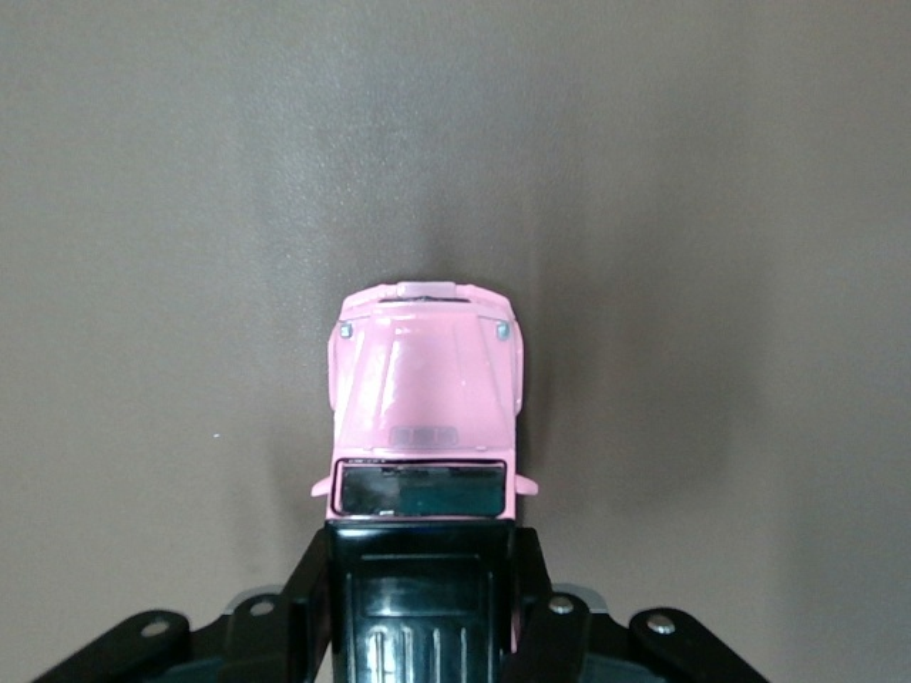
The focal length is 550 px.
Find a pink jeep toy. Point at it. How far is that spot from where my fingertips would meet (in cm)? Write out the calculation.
Where the fingertips would meet: at (425, 556), depth ≈ 16.4 cm
Pink jeep toy: at (424, 355), depth ≈ 13.3 cm
Ahead = object depth - fingertip depth = 13.3 - 16.4 = -3.1 cm
Right of the fingertips ≈ 0.2 cm
Down from the fingertips ≈ -6.0 cm
Distance = √(ahead² + right² + down²) = √((-3.1)² + 0.2² + (-6.0)²) = 6.8 cm
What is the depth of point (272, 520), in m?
0.17
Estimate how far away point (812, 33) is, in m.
0.15
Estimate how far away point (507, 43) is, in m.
0.15
